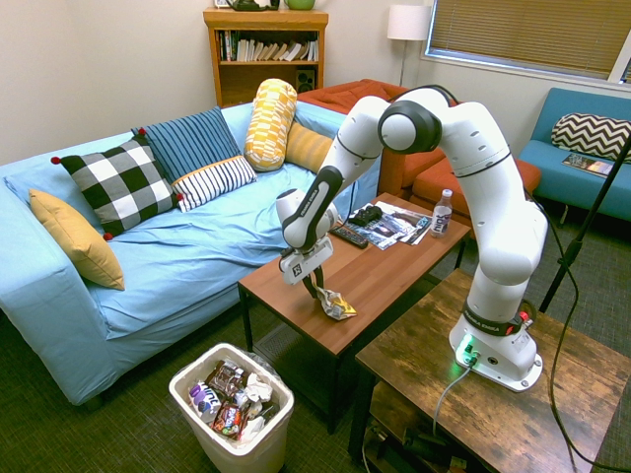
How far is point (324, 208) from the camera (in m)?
0.94
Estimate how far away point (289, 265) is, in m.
1.12
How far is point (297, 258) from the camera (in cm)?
113.7
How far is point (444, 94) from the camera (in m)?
0.82
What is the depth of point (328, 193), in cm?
91.3
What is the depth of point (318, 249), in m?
1.20
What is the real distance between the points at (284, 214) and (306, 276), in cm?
21.0
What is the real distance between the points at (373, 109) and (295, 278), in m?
0.53
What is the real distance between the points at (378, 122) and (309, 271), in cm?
51.4
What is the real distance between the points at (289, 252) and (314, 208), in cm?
23.1
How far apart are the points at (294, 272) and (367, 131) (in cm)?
47.4
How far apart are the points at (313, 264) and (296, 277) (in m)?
0.07
